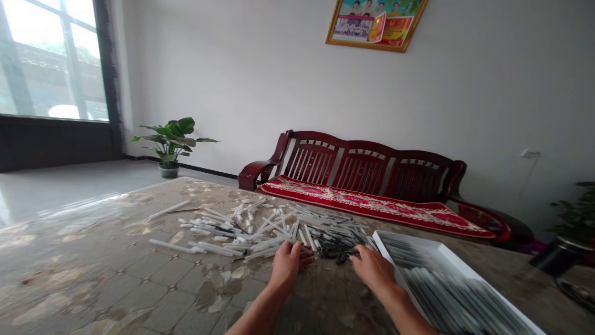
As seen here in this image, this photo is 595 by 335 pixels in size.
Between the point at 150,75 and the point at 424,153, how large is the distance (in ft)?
9.697

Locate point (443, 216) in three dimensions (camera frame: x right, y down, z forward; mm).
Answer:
(1177, 523, 1151)

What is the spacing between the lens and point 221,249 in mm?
403

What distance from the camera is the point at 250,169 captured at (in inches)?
40.62

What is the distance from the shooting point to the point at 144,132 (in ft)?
6.757

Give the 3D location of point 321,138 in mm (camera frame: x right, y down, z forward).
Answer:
(243, -385, 1460)

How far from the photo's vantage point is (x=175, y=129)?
1667 mm

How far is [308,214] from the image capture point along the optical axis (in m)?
0.622

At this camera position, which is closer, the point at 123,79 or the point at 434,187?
the point at 434,187

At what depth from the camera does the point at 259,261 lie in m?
0.390

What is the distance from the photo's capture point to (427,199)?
4.479 ft

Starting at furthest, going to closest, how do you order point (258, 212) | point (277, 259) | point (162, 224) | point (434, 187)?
1. point (434, 187)
2. point (258, 212)
3. point (162, 224)
4. point (277, 259)

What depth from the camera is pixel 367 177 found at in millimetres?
1439

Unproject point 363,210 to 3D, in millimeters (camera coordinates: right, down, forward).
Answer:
(437, 373, 975)

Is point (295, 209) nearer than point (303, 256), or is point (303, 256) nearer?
point (303, 256)

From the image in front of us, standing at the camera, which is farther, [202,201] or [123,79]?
[123,79]

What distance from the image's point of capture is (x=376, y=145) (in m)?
1.429

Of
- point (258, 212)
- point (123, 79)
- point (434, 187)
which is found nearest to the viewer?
point (258, 212)

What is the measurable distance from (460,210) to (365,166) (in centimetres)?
89.4

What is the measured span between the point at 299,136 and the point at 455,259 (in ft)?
4.519

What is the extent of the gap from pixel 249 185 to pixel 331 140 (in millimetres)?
927

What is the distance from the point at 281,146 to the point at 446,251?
1386 mm

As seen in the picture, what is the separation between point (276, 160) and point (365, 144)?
902 millimetres
